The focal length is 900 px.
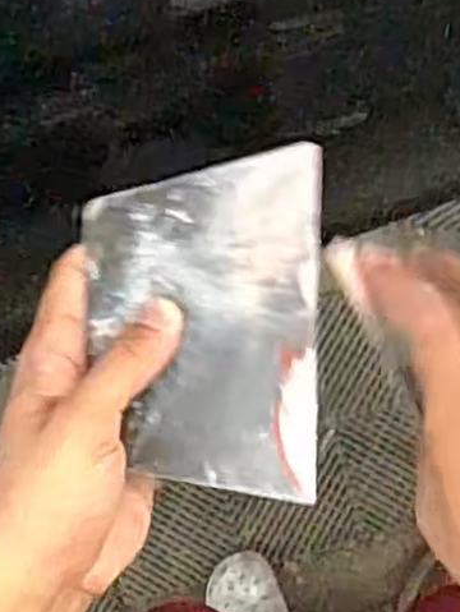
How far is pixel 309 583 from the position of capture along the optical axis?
1444 millimetres

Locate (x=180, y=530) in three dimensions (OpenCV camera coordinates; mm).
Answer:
(-83, 375, 1480)

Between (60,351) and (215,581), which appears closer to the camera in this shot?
(60,351)

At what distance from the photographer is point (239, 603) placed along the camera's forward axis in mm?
1399

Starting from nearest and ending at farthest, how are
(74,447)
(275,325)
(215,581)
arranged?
(74,447), (275,325), (215,581)

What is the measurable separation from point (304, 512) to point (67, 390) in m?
1.170

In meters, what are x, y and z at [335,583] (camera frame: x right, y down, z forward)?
(0.173, 0.456, 1.438)

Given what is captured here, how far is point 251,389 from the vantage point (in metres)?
0.368

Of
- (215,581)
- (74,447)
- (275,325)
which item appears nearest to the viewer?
(74,447)

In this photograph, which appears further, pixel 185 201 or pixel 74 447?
pixel 185 201

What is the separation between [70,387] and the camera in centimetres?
36.7

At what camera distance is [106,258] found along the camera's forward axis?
401 mm

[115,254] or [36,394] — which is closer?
[36,394]

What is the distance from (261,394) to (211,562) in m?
1.172

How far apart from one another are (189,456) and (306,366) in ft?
0.198

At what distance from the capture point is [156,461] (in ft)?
1.215

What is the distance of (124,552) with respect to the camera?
378 mm

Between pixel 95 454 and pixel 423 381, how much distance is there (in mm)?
133

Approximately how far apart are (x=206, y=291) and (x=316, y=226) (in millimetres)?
53

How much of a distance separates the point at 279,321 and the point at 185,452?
6.6 cm

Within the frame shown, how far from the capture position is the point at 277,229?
0.383 m

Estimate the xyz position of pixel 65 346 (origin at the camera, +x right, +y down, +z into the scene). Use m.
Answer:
(-0.068, 0.017, 0.377)

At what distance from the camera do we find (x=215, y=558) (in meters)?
1.476
